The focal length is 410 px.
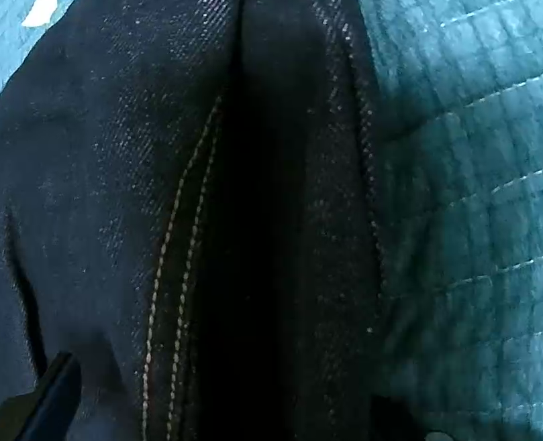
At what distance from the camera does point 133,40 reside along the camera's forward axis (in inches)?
4.05

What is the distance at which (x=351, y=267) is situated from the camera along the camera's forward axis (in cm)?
8.2

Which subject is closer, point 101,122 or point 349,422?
point 349,422

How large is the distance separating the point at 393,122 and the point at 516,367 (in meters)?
0.066

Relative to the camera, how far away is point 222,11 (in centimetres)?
9.5

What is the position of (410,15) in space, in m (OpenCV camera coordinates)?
(0.035, -0.049, 0.088)

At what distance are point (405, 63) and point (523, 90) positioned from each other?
29mm

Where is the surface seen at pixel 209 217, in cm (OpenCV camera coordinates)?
(-1.4, -0.1, 9.3)

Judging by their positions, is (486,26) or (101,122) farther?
(101,122)

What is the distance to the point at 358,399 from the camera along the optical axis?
82mm

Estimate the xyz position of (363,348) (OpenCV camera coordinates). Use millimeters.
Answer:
(20, 26, 82)

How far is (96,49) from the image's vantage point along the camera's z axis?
0.110 metres

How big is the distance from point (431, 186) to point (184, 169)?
57 millimetres

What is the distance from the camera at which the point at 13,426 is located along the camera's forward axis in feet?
0.233

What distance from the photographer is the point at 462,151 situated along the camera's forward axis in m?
0.088

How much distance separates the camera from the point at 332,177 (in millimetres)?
85

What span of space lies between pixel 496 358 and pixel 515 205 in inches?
1.41

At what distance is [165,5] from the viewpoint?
0.101 m

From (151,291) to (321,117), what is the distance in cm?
5.5
